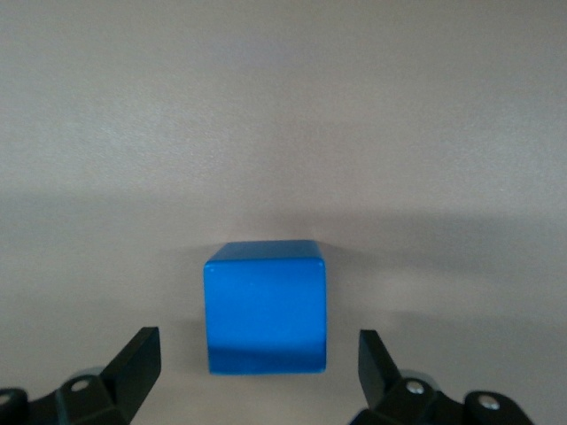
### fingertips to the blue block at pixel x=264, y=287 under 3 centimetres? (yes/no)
No

